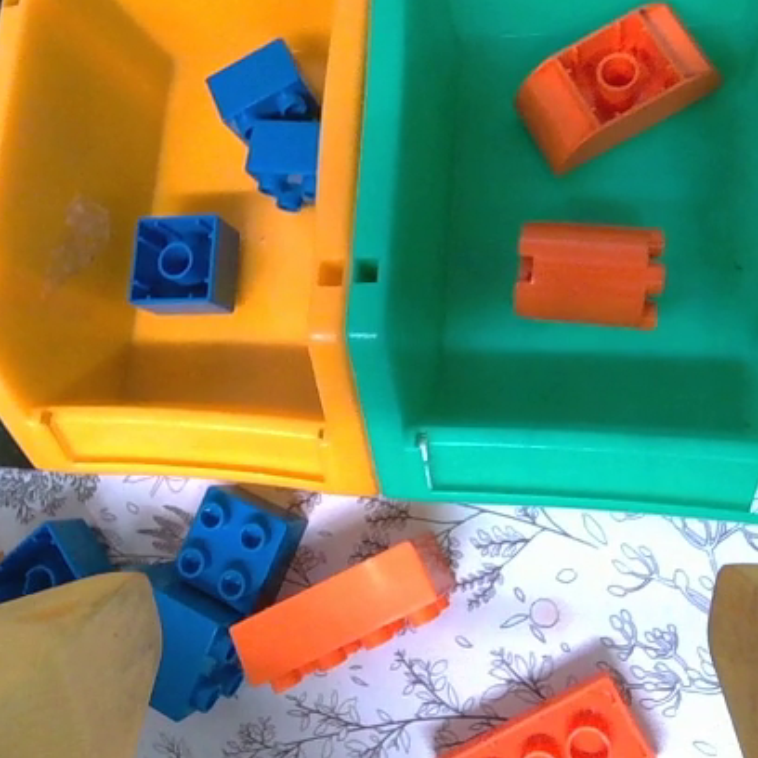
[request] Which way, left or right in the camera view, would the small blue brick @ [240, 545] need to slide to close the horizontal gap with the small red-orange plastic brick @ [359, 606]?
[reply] right
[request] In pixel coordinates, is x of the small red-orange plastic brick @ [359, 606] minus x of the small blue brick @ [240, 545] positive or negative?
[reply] positive
